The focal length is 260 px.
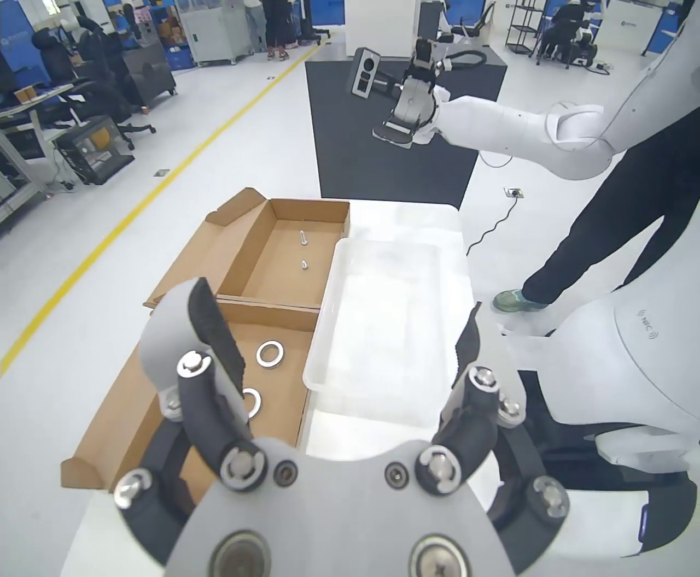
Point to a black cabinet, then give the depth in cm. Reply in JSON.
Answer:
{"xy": [394, 163], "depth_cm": 120.6}

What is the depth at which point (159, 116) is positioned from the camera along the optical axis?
10.431ft

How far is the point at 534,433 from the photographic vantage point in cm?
69.5

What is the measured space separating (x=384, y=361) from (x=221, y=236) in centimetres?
56.9

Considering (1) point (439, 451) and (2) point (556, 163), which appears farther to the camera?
(2) point (556, 163)

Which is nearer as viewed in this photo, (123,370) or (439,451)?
(439,451)

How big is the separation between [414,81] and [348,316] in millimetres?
401

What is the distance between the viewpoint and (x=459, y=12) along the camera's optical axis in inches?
174.47

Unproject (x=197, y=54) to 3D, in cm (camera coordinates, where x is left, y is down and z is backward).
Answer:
(266.2, -438.8, -450.4)

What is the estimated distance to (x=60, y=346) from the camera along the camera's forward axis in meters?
1.28

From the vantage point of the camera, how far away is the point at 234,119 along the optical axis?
2.98 m

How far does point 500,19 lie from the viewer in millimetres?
4600

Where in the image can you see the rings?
(273,353)

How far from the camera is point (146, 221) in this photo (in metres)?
1.89

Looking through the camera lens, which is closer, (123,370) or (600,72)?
(123,370)

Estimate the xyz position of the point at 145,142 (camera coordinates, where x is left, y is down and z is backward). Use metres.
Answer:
(2.141, -1.639, -2.719)

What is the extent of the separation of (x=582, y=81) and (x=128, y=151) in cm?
645.8

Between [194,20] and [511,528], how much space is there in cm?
671.6

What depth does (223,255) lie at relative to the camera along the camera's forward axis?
0.60 metres
